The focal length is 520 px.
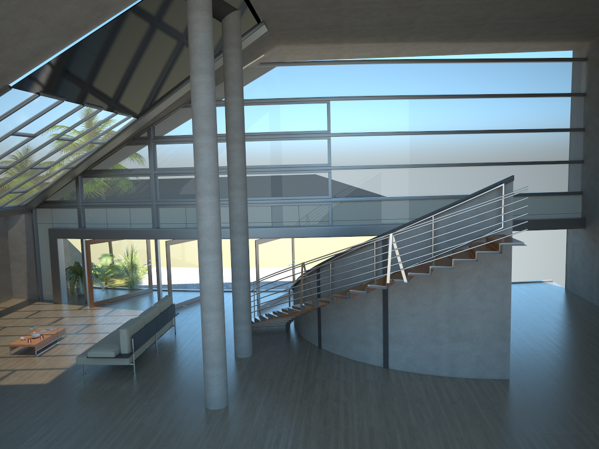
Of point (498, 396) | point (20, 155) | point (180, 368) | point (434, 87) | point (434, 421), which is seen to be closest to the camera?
point (434, 421)

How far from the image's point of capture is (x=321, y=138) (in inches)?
556

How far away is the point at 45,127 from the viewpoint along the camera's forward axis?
34.1 feet

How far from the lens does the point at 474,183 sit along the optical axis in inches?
572

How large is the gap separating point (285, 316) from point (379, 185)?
5173mm

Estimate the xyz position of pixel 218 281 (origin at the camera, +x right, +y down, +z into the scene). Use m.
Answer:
(-1.29, 0.91, 8.23)

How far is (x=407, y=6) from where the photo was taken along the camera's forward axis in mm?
10656

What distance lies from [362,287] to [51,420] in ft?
17.9

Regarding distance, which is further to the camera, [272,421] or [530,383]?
[530,383]

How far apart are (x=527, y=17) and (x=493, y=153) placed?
385 cm

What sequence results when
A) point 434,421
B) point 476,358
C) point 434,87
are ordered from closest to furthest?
point 434,421 → point 476,358 → point 434,87

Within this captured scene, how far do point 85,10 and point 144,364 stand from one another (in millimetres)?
6649

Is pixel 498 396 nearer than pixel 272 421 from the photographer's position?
No

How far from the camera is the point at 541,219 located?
47.5ft

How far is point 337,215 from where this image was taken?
47.1 ft

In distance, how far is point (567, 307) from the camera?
13.9m

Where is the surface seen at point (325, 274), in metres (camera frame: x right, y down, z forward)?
(0.54, 1.04, 10.80)

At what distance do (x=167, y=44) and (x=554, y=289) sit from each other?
13.1 m

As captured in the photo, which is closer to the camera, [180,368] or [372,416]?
[372,416]

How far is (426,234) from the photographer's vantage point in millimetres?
9316

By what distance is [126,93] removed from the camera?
1103 centimetres

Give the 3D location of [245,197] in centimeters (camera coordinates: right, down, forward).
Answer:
(-109, -55, 1045)

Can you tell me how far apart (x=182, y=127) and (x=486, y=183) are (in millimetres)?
8649
